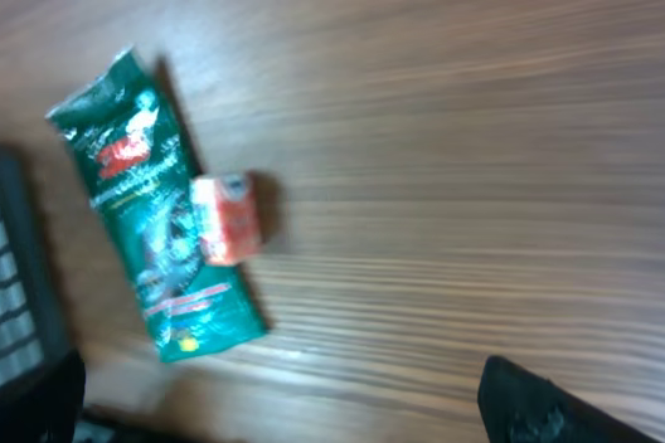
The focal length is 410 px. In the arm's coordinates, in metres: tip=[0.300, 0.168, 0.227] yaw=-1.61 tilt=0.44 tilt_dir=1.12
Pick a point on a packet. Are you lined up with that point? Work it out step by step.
Packet: pixel (113, 120)
Going straight down, the gripper lands at: (409, 196)
Offset right in the image ≈ -0.281 m
Offset up in the image ≈ 0.056 m
Image right, in the arm's axes = (cos(yaw), sin(yaw)) = (cos(-1.61), sin(-1.61)) = (-0.039, -0.999)
Image up, in the arm's axes = (-sin(yaw), cos(yaw)) = (0.999, -0.039)
Move = offset right × image right + offset up × image up = -0.281 × (-0.039, -0.999) + 0.056 × (0.999, -0.039) = (0.067, 0.279) m
Goal = tip + move = (0.300, 0.168) + (0.067, 0.279) = (0.367, 0.447) m
Length of the move = √(0.067² + 0.279²) = 0.287 m
Lined up (within 0.02 m)? 0.287 ≥ 0.02, so no
